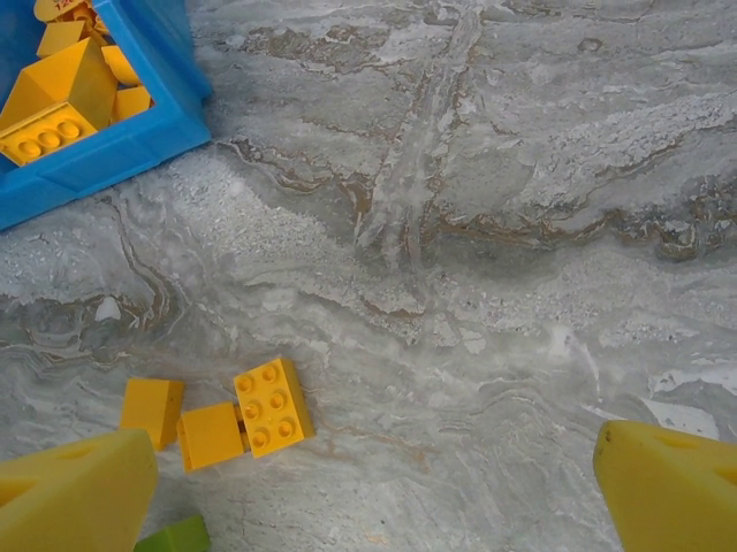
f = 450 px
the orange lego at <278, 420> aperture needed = 0.036 m
